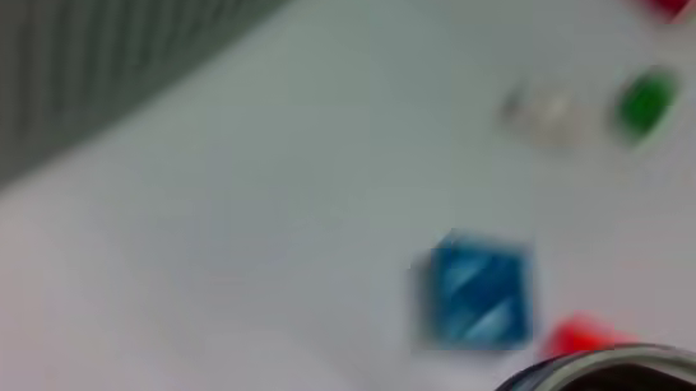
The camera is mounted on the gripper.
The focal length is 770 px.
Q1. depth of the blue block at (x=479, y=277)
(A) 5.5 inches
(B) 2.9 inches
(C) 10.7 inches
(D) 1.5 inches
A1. (C) 10.7 inches

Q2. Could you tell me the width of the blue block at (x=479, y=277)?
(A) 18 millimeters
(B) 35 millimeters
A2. (B) 35 millimeters

